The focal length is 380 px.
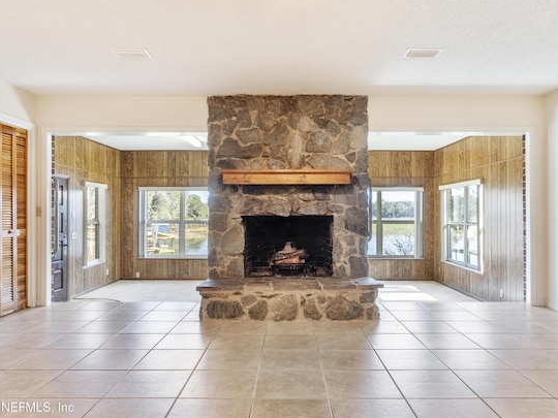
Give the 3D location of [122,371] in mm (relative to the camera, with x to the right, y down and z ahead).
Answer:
(-1083, 1125, 2681)

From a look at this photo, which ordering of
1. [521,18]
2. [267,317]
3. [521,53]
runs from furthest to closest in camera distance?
[267,317], [521,53], [521,18]

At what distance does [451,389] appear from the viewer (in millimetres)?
2326

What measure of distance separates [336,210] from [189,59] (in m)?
2.23

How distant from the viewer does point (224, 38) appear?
3048mm

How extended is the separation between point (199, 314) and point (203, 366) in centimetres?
127

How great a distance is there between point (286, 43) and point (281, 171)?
1.44 metres

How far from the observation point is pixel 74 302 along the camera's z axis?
4.79 m

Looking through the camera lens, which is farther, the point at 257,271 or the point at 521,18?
the point at 257,271

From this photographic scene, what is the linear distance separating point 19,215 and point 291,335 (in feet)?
11.1

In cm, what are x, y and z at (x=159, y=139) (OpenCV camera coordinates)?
(-210, -122, 678)

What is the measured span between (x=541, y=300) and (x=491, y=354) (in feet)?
6.80

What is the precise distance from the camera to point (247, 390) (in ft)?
7.72

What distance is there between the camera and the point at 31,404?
2224mm

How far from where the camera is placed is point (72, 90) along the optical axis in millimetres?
4343

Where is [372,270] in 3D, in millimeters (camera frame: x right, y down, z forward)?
(1911, 1263, 7706)

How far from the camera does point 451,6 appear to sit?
2.52 metres

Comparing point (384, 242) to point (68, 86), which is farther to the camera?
point (384, 242)

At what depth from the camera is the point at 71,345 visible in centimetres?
322

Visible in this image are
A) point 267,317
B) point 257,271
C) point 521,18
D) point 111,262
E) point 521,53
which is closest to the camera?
point 521,18

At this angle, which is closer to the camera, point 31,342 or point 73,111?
point 31,342

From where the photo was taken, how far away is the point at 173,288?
6889 mm

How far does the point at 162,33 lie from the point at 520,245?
190 inches
